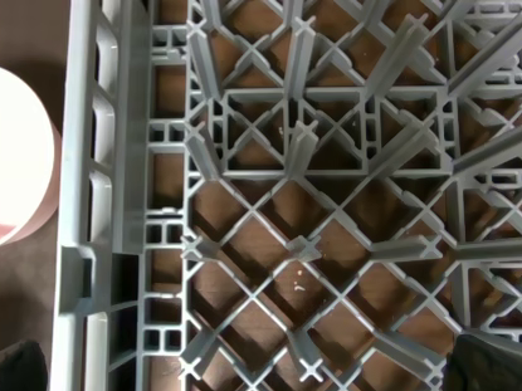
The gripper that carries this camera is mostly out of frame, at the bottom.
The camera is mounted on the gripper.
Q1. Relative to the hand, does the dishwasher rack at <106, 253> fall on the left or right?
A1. left

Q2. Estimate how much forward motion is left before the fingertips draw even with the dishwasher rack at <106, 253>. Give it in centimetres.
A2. about 11.8 cm

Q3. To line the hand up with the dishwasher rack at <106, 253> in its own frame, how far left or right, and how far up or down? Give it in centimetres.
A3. left 7.1 cm, then down 3.3 cm

